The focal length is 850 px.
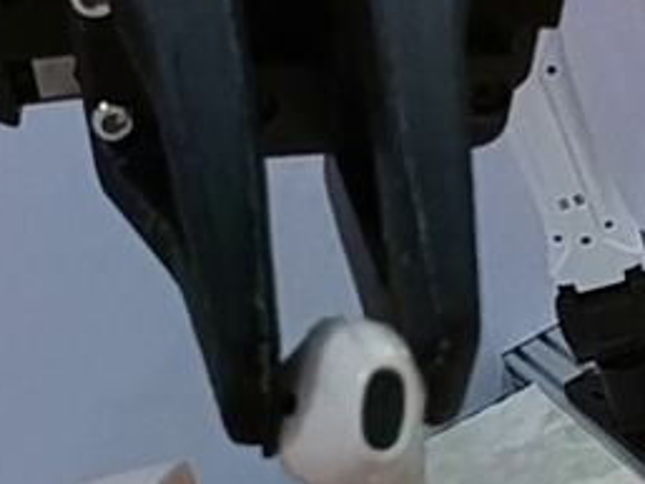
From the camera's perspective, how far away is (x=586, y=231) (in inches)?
21.72

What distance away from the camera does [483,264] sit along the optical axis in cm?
81.8

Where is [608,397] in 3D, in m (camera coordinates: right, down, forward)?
(0.216, 0.112, 0.611)

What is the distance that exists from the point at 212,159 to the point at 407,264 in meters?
0.020

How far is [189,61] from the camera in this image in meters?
0.080

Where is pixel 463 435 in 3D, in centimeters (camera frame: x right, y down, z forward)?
(12.4, 16.8, 73.0)

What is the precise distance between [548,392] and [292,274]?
251 millimetres

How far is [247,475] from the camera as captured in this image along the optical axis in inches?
31.13

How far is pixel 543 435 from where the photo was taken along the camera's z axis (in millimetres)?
672

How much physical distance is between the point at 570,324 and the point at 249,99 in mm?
527

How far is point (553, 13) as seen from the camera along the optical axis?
14.2cm

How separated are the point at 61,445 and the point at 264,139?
2.259 ft

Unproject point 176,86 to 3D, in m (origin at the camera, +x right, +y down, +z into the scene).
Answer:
(-0.013, -0.015, 0.079)

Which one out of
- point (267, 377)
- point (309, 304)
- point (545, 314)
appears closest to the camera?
point (267, 377)

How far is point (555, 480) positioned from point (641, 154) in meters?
0.357

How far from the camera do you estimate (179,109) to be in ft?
0.256

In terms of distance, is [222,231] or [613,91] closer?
[222,231]

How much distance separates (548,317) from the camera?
0.841 m

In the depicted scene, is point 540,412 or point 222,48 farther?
point 540,412

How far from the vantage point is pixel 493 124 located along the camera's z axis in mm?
147

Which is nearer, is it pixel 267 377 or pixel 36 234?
pixel 267 377

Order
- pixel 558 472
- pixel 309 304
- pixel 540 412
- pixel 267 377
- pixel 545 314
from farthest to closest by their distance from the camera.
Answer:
1. pixel 545 314
2. pixel 309 304
3. pixel 540 412
4. pixel 558 472
5. pixel 267 377

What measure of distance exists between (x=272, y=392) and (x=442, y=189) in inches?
0.93
